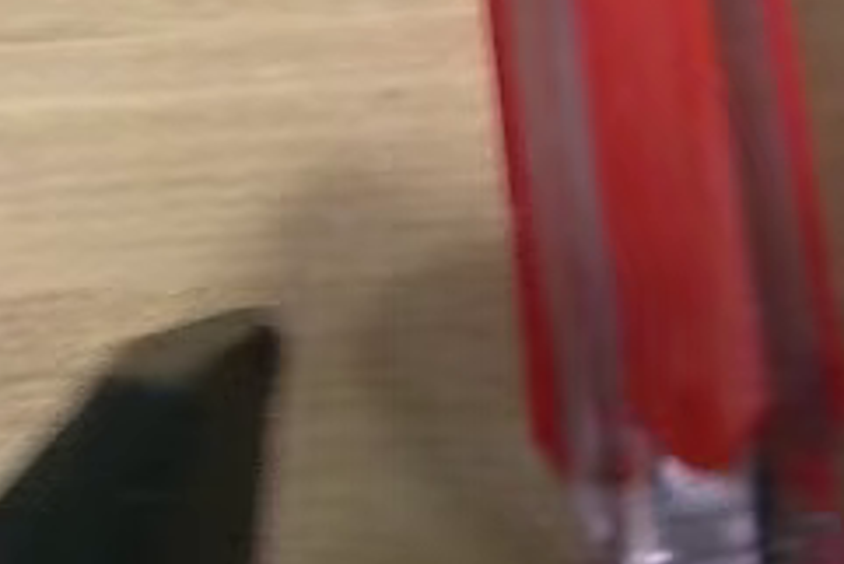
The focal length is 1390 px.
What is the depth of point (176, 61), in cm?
12.5
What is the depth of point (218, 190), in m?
0.121
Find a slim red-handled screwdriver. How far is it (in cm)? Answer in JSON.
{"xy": [663, 197], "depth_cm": 9.4}
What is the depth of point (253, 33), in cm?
12.4
